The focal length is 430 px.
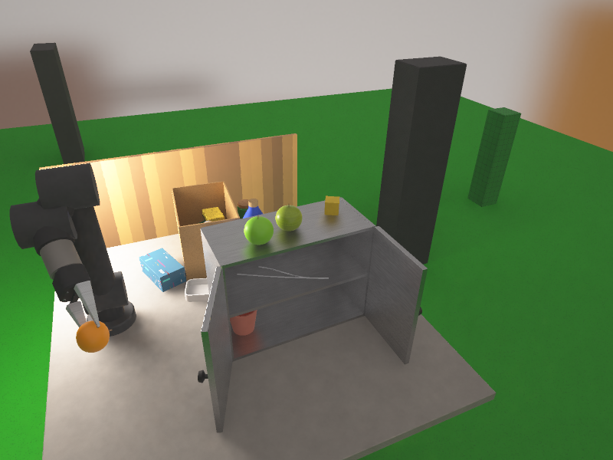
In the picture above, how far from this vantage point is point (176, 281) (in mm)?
1482

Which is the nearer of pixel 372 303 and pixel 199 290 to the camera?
pixel 372 303

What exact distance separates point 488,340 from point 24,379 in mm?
2302

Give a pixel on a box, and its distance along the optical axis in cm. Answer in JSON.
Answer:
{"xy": [162, 269], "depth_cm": 146.6}

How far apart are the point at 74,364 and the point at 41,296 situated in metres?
1.622

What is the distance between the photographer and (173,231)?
2.060 meters

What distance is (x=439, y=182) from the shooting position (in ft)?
8.353

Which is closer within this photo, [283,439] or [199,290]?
[283,439]

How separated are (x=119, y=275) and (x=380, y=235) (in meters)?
0.762

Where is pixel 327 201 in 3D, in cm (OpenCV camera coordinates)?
(6.0, -8.2, 123.8)

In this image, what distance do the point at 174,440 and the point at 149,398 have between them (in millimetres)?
147

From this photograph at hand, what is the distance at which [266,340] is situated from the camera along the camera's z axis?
127.1 cm

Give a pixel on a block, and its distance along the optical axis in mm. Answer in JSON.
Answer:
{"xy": [332, 205], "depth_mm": 1235}

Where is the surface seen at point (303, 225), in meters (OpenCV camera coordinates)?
(-0.007, -0.014, 1.203)

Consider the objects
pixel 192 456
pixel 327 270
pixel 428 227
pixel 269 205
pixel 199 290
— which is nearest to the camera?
pixel 192 456

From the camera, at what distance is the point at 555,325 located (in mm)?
2394

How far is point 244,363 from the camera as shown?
120.9 centimetres

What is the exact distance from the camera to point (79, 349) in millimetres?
1244

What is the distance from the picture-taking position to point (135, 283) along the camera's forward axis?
1499 millimetres

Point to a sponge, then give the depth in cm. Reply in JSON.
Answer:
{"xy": [212, 214], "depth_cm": 161.3}
